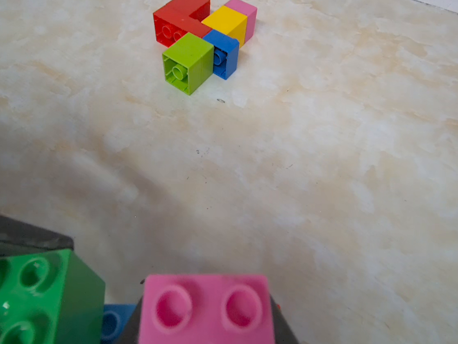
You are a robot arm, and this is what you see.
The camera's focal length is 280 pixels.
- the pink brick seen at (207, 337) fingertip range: 0.034 m.
